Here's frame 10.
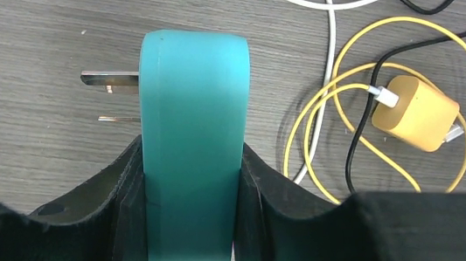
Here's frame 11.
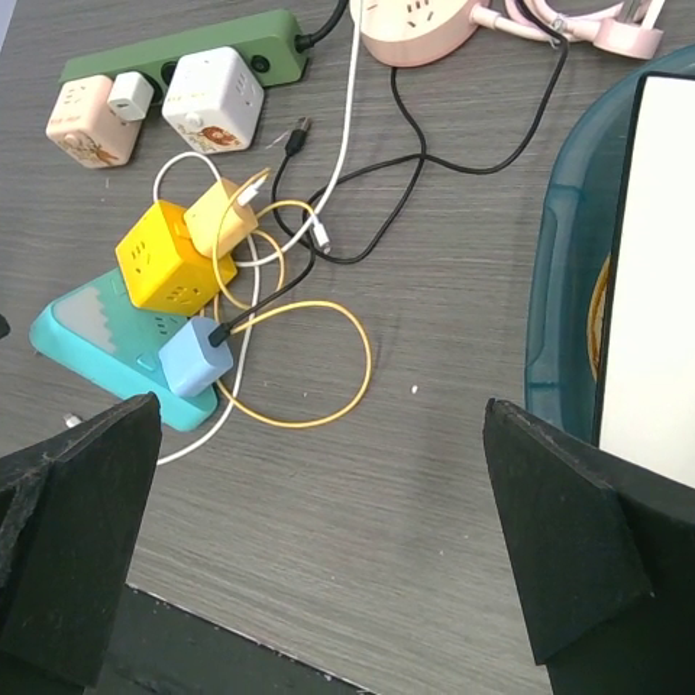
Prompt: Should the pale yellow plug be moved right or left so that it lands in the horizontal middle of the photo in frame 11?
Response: right

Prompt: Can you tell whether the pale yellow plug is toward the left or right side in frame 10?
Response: right

